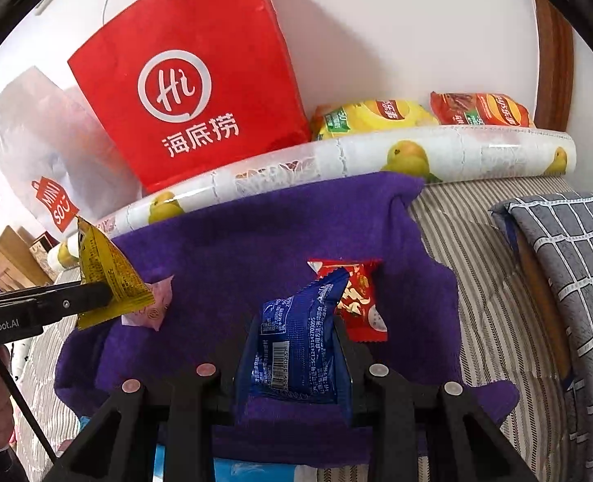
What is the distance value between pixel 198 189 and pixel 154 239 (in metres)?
0.08

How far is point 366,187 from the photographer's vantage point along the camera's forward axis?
0.671ft

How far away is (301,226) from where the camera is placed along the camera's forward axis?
22.3 cm

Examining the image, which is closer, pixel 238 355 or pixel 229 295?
pixel 238 355

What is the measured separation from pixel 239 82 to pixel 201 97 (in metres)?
0.04

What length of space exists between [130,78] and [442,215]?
0.34 metres

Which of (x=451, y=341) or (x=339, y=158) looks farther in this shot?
(x=339, y=158)

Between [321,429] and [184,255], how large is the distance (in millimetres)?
206

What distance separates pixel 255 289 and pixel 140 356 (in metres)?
0.12

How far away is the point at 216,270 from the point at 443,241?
20.6 centimetres

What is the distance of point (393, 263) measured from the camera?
6.49 inches

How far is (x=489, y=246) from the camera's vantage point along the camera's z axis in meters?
0.17

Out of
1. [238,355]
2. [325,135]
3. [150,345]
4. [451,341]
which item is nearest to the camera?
[238,355]

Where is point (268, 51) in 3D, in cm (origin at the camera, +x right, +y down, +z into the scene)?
(-2.4, -17.5, 18.2)

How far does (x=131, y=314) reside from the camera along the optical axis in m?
0.19

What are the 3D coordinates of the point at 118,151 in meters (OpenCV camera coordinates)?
(-0.254, -0.134, 0.279)

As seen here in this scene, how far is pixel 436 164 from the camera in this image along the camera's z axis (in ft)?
0.67

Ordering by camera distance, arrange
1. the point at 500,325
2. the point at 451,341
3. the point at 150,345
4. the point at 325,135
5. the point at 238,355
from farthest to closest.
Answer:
the point at 325,135 > the point at 150,345 > the point at 500,325 > the point at 451,341 > the point at 238,355

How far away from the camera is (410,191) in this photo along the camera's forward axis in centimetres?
18.3

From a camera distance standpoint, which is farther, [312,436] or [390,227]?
[390,227]

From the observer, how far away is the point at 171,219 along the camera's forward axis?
244mm

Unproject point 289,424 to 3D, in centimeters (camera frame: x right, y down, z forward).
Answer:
(-0.4, 11.1, 12.3)

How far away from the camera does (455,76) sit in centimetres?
26.9
